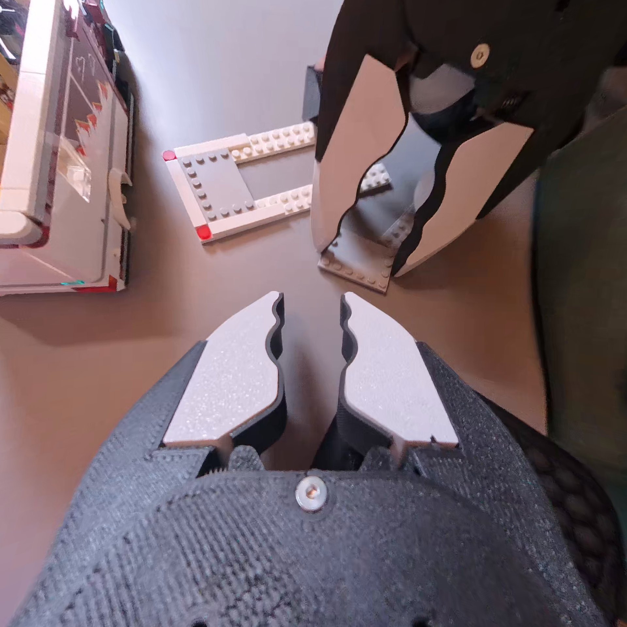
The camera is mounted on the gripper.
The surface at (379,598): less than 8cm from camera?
Yes
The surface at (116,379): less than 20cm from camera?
Yes
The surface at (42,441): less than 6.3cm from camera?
No
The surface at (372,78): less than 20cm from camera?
Yes
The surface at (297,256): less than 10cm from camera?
No
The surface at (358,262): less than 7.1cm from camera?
No
